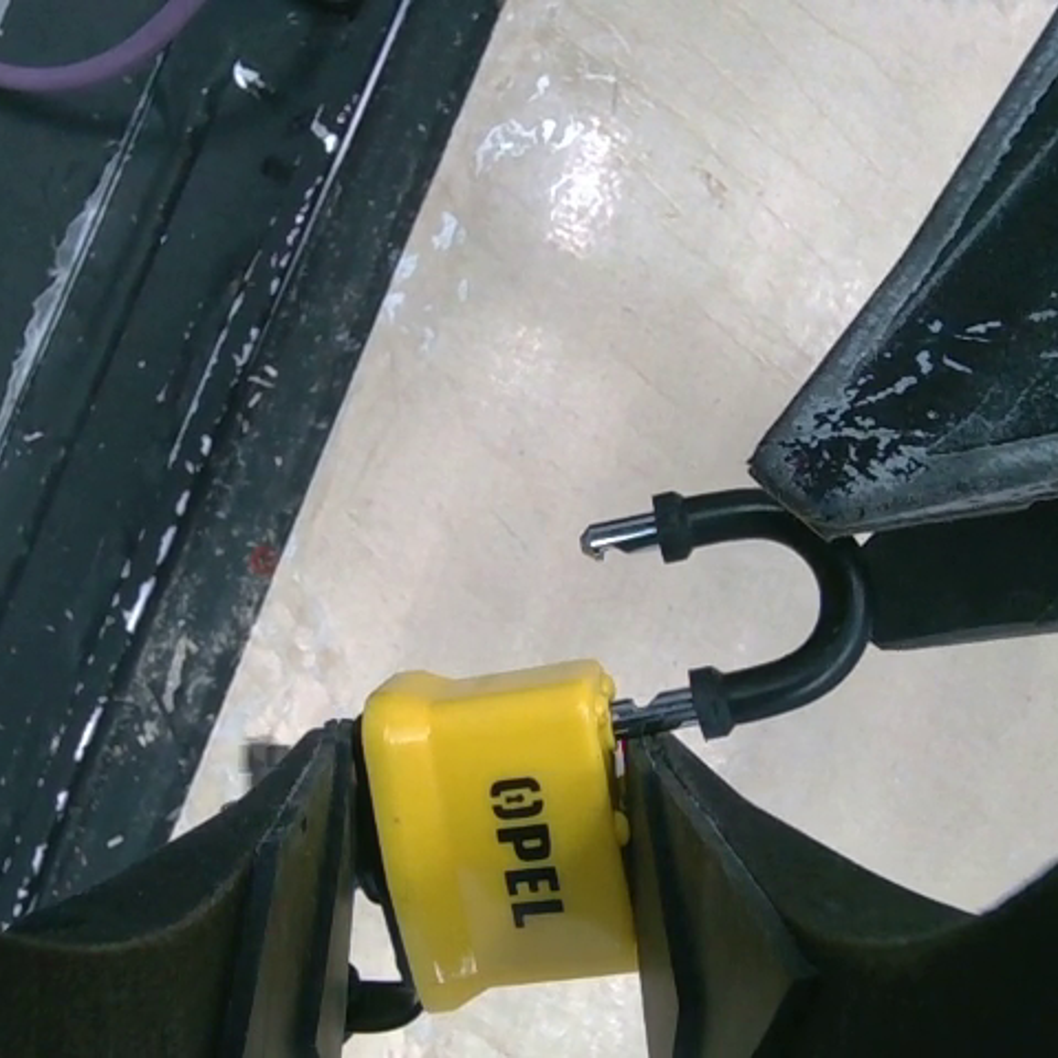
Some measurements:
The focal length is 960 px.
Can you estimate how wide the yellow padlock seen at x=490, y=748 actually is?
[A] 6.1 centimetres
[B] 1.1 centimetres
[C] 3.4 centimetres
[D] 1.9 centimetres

[C]

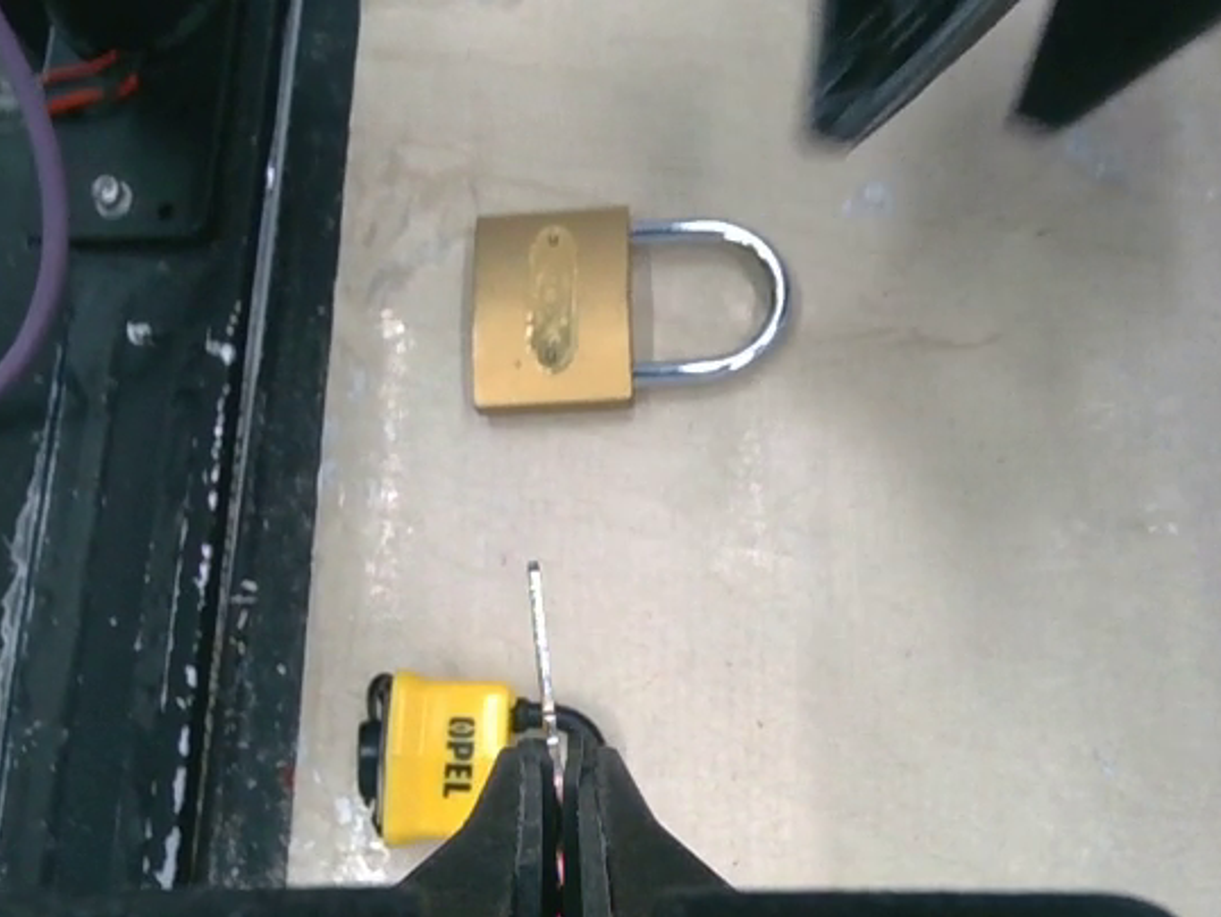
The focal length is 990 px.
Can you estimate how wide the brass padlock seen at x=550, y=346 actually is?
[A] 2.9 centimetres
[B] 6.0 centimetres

[B]

